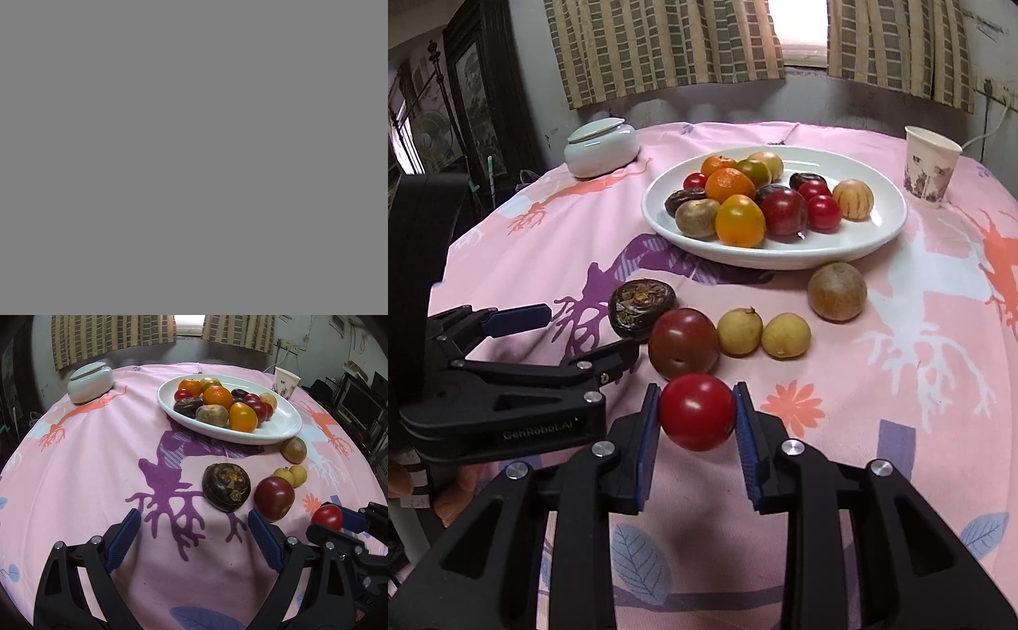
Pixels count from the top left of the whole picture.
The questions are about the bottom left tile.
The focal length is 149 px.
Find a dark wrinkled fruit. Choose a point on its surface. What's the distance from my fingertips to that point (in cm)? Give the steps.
Where the fingertips would meet: at (193, 507), depth ≈ 13.1 cm
Dark wrinkled fruit: at (226, 486), depth ≈ 11.6 cm
Ahead = object depth - fingertip depth = 11.6 - 13.1 = -1.5 cm
Right of the fingertips ≈ 2.6 cm
Down from the fingertips ≈ -2.1 cm
Total distance = sqrt(ahead^2 + right^2 + down^2) = sqrt((-1.5)^2 + 2.6^2 + (-2.1)^2) = 3.7 cm
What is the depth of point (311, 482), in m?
0.153
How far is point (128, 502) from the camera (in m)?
0.129
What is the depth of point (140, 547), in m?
0.104
